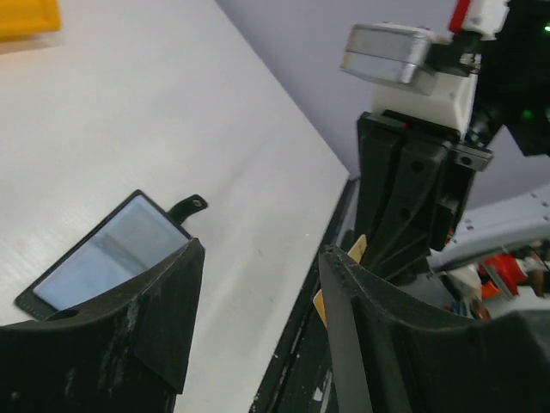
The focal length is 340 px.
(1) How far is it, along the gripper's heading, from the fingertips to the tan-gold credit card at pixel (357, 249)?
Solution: Approx. 1.7 in.
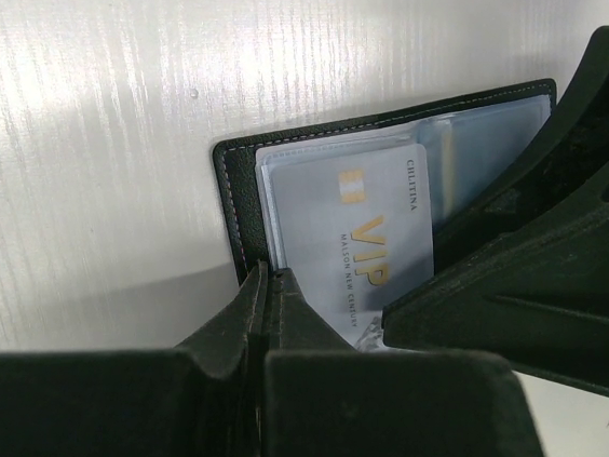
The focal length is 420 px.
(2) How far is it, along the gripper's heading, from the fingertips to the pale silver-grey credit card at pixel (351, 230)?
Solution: Approx. 0.5 in.
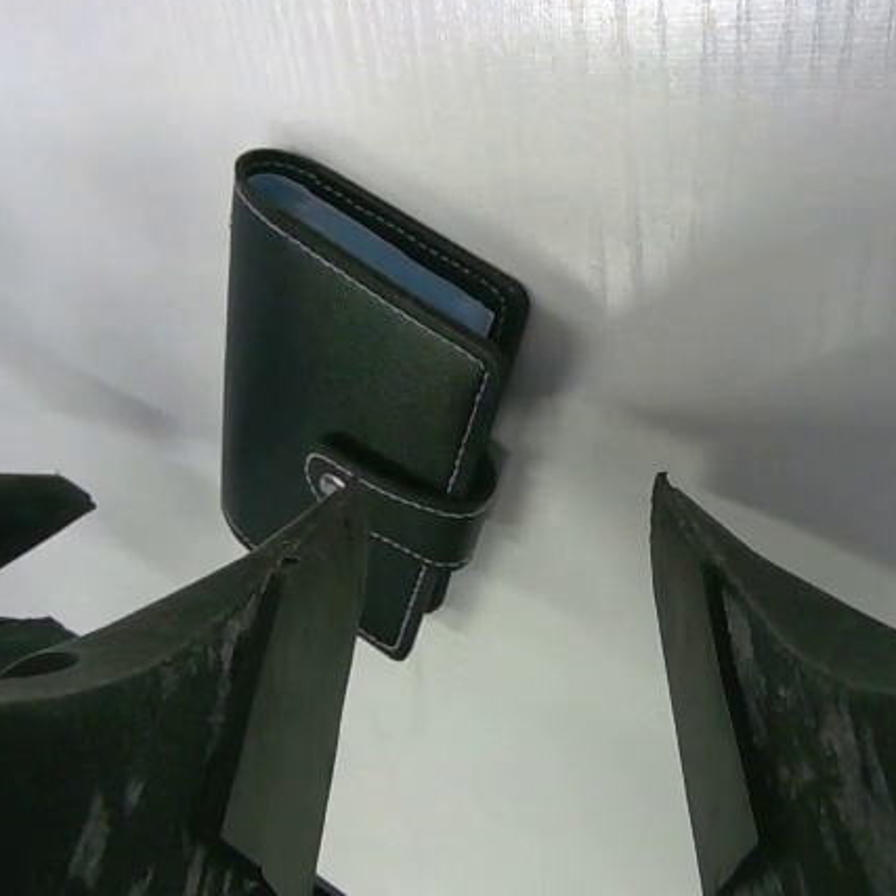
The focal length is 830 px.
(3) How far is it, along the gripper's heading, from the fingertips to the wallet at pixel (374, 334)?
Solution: Approx. 1.2 in.
